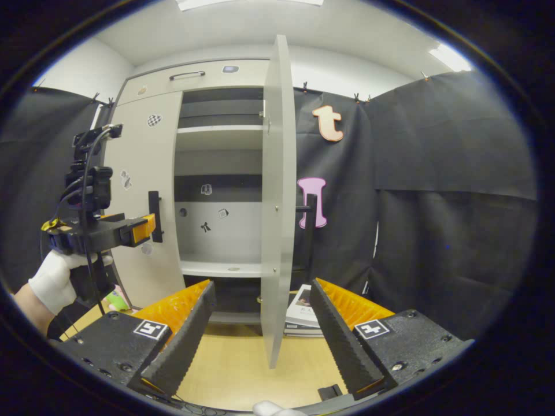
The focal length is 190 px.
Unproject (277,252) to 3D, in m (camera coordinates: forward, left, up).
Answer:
(0.234, 0.000, -0.065)

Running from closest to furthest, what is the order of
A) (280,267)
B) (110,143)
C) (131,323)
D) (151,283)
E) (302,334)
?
1. (131,323)
2. (280,267)
3. (110,143)
4. (151,283)
5. (302,334)

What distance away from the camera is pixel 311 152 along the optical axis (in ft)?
3.246

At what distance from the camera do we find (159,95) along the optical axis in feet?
1.201

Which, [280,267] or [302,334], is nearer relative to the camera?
[280,267]

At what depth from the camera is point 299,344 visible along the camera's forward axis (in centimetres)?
54.0

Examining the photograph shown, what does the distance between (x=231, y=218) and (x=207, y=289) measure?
0.640m

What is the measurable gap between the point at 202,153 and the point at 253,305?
0.738 metres

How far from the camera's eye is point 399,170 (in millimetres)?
855

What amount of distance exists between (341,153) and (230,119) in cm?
66.1

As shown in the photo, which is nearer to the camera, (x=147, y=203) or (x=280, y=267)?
(x=280, y=267)

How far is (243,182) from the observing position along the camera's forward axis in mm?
733

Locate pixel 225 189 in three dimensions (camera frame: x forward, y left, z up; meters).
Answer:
(0.730, 0.209, 0.085)

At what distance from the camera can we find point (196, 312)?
0.091 metres

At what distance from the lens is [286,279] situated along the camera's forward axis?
213 mm

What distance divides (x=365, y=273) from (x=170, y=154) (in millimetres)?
1341

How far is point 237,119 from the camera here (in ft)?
2.179
